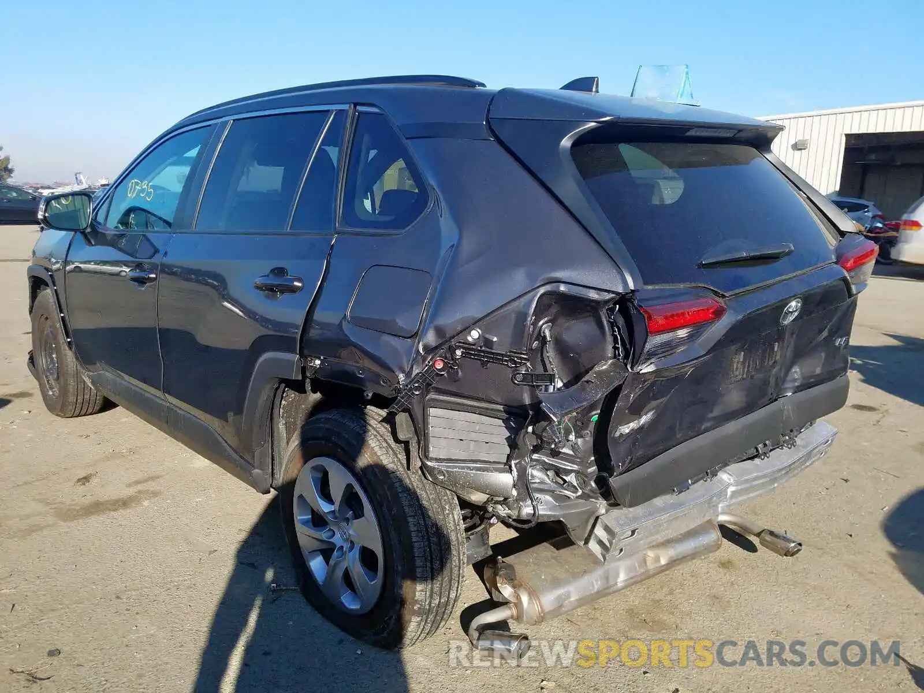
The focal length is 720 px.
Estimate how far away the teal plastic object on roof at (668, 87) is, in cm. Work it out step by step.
Opposite edges: (630, 94), (699, 104)
Physical size ≈ 40.0 cm
Size in pixels = √((699 - 630)² + (104 - 94)²) = 70 px
Depth = focal length × physical size / size in pixels = 720 × 40.0 / 70 = 411.4 cm
